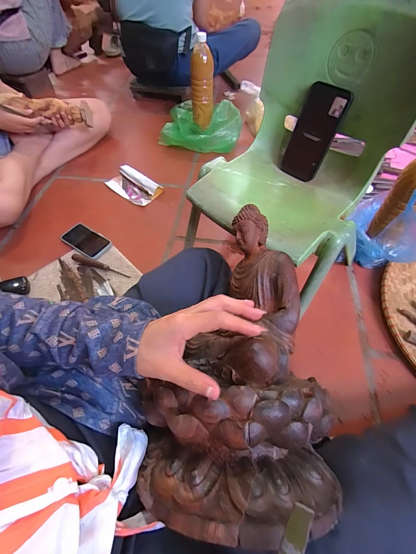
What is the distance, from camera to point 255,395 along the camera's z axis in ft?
0.845

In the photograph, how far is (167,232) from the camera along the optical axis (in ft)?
2.642

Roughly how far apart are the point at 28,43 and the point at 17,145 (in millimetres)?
655

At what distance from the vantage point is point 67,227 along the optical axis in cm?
82.6

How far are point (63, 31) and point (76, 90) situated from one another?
237 millimetres

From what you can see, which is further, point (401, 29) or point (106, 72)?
point (106, 72)

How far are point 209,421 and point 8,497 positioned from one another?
0.166 meters

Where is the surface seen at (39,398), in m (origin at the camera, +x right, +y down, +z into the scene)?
(-0.201, 0.145, 0.314)

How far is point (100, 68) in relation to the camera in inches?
57.47

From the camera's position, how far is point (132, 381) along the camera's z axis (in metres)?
0.359

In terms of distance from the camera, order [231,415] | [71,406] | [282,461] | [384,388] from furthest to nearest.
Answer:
[384,388] → [71,406] → [282,461] → [231,415]

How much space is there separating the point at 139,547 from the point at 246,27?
1564 mm

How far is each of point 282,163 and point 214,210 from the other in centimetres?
21.6

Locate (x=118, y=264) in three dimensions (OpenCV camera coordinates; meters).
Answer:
(-0.248, -0.033, 0.729)

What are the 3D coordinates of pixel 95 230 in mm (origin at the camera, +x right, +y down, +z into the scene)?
(-354, -146, 821)

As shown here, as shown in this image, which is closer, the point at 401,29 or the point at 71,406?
the point at 71,406

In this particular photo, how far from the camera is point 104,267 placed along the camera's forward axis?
2.366 feet

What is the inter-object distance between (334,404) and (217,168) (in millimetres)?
530

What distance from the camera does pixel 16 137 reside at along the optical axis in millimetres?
878

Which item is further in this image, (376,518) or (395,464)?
(395,464)

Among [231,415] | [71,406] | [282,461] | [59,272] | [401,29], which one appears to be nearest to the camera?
[231,415]

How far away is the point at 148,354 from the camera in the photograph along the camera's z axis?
0.830 ft

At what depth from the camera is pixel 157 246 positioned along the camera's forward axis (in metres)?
0.790
